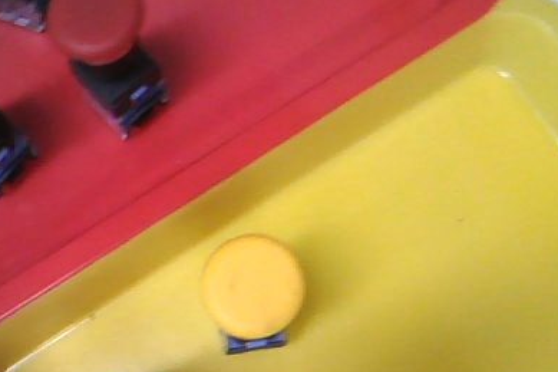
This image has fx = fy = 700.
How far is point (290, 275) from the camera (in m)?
0.254
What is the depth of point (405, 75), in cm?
31.3
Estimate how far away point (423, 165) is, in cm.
33.4
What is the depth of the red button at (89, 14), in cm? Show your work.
Real span: about 3.7 cm
Endpoints: (51, 3), (138, 29)
Span in pixels = sqrt((138 - 51)^2 + (29 - 3)^2) = 91 px
Depth = focal length * real span / span in pixels = 700 * 3.7 / 91 = 28.5 cm
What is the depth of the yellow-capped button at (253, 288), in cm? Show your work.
Real span: about 3.8 cm
Endpoints: (230, 240), (276, 333)
Span in pixels = sqrt((276 - 230)^2 + (333 - 240)^2) = 104 px
Depth = focal length * real span / span in pixels = 700 * 3.8 / 104 = 25.6 cm
